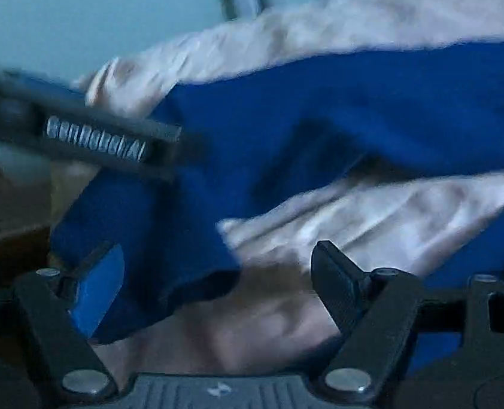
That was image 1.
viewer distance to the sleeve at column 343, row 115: 22 cm
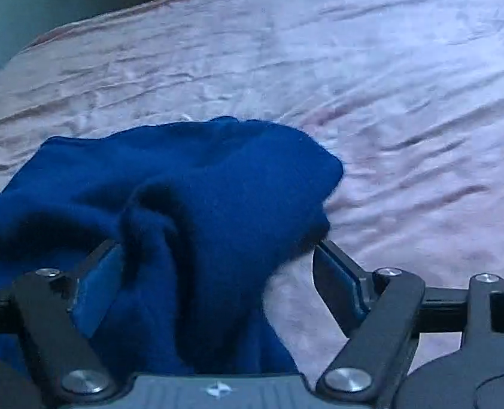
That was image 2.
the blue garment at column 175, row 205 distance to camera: 16 cm
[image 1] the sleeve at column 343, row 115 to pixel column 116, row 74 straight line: 18 cm
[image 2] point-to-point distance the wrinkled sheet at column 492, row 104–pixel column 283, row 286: 16 cm
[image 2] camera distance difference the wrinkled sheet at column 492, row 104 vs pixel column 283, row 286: 3 cm
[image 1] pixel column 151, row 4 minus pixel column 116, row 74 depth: 31 cm
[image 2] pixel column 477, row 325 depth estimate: 7 cm
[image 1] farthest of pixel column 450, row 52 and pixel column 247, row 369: Pixel column 450, row 52
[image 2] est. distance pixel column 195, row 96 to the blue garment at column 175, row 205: 22 cm
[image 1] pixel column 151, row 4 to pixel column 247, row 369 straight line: 61 cm
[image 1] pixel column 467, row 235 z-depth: 17 cm
